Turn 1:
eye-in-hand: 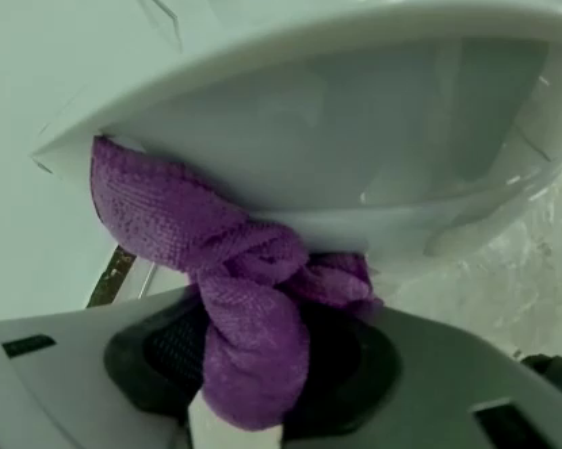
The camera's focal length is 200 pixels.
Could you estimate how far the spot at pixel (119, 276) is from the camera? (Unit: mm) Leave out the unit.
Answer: 645
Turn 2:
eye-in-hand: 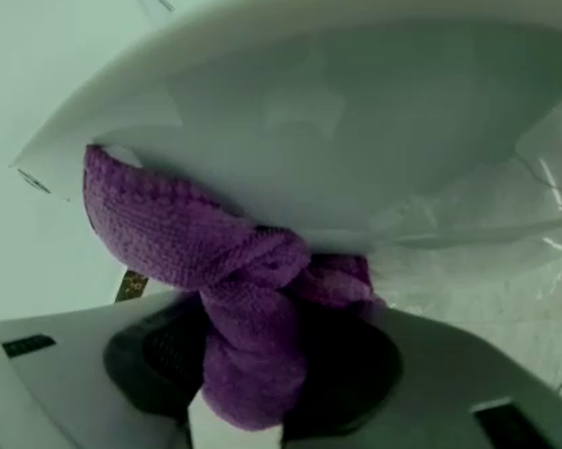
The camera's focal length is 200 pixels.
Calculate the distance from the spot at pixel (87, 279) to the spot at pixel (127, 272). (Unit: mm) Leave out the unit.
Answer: 133
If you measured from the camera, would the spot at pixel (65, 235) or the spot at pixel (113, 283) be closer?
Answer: spot at pixel (65, 235)
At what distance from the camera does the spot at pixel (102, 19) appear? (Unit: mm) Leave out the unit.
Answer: 263
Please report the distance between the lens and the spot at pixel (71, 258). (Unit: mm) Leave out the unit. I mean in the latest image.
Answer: 386
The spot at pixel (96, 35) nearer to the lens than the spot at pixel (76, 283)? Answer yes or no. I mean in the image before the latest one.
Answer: Yes
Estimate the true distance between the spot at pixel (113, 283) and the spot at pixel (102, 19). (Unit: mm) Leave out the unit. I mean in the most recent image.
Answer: 804
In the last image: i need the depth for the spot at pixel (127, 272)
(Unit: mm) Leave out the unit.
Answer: 556
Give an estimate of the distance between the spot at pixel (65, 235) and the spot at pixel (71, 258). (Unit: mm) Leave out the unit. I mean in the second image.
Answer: 66
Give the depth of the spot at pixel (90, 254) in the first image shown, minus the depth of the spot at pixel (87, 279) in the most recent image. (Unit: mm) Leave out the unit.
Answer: 100
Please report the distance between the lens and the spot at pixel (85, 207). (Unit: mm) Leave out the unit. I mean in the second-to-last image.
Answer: 491
